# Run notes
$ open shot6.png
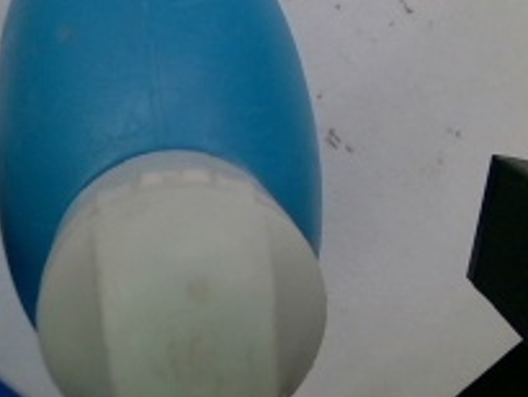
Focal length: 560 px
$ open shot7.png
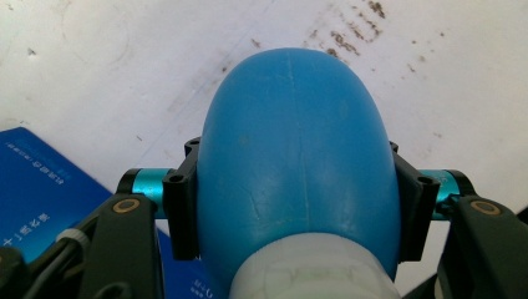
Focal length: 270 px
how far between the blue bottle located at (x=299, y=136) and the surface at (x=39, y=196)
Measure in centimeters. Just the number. 20.8
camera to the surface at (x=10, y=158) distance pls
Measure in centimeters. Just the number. 19.5
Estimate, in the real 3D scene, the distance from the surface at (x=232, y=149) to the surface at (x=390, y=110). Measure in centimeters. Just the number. 19.4
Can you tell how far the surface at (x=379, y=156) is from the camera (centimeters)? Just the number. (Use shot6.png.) 27.4
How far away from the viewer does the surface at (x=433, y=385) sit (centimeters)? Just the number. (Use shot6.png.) 32.8
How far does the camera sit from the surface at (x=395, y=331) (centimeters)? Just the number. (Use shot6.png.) 31.0
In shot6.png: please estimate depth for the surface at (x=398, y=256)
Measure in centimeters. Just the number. 29.5
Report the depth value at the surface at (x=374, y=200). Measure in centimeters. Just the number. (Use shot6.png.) 28.1
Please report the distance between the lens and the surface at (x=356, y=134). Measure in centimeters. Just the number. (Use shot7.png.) 7.7
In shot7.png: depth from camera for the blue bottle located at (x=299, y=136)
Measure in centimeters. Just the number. 7.4
